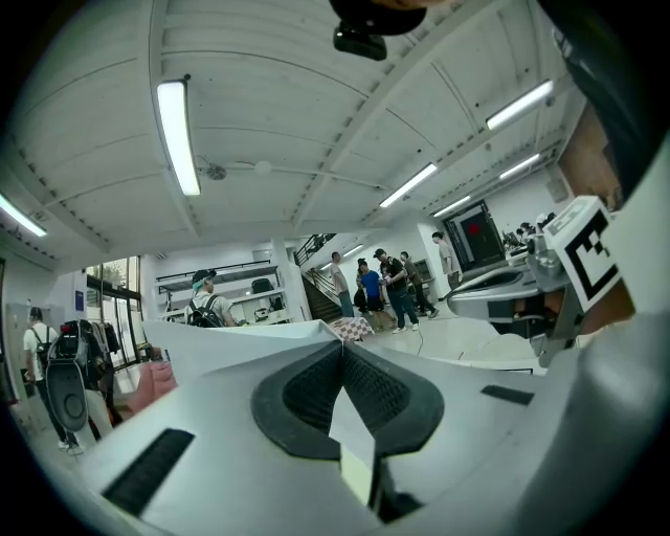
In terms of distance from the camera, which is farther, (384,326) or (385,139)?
(384,326)

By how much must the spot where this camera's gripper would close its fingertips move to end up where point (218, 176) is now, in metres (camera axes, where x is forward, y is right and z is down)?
(1.059, -1.156, -0.914)

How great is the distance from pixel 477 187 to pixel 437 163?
2.60 metres

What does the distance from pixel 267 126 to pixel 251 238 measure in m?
2.01

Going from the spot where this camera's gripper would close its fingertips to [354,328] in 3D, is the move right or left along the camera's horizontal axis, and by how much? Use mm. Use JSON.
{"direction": "right", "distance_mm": 221}

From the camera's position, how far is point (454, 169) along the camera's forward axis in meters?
2.67

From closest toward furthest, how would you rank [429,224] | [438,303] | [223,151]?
[223,151], [438,303], [429,224]

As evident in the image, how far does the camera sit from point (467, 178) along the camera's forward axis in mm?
3115

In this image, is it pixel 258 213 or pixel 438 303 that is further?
pixel 438 303

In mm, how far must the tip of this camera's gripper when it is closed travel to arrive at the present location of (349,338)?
2281

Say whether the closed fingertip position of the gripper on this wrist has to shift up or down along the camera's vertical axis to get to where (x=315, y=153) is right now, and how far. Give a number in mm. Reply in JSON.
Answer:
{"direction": "up", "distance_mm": 1489}

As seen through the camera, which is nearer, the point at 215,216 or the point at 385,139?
the point at 385,139

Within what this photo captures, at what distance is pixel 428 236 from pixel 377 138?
11.687 feet

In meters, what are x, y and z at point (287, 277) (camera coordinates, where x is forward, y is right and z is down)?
(2.742, -0.920, 0.203)

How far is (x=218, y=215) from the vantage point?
2193 millimetres

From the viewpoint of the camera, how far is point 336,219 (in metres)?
3.76

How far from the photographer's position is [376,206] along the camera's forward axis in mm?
3651

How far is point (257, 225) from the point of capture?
2.83 metres

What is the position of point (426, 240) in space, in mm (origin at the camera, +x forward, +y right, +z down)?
(4251, 2563, -772)

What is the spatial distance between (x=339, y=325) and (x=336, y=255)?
1.74 meters

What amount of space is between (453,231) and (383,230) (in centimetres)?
308.4

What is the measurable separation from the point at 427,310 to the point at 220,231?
489.9cm

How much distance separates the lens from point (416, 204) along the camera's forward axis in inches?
162.12

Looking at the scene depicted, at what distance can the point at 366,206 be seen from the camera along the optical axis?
3.53 metres

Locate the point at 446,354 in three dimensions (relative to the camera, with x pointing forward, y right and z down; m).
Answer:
(1.620, 1.358, 1.111)

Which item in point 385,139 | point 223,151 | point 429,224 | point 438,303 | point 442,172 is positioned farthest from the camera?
point 429,224

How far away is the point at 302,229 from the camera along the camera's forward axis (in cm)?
333.5
